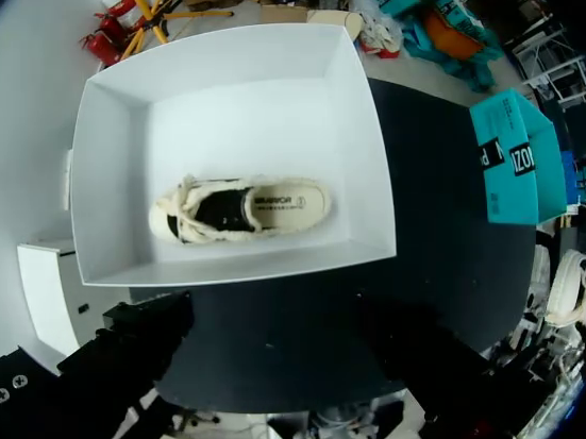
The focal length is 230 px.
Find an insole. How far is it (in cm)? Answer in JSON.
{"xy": [283, 205], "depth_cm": 31.8}
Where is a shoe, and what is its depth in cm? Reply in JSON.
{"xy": [238, 209], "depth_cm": 27.4}
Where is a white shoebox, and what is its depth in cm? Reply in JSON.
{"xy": [264, 99], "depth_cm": 34.1}
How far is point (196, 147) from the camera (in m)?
0.34
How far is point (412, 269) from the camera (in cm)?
34.7
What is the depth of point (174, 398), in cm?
34.7
